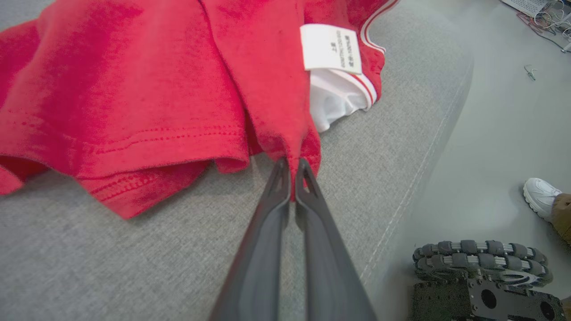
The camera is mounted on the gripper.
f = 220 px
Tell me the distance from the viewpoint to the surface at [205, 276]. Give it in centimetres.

I'd estimate 10.6 cm.

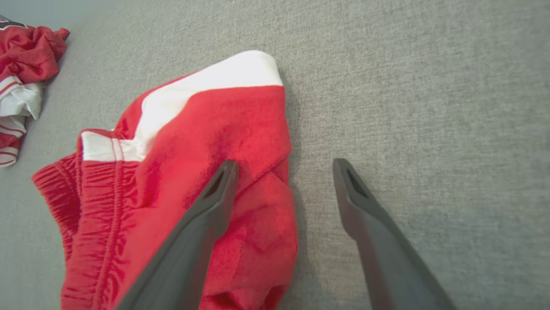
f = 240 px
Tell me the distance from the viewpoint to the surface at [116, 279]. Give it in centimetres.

I'd estimate 11.3 cm.

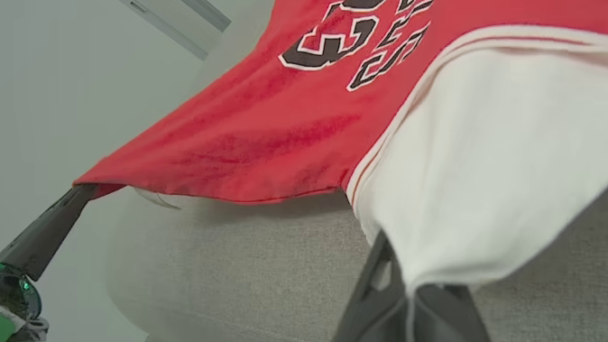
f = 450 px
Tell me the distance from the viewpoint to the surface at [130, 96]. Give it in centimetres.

I'd estimate 109.0 cm.

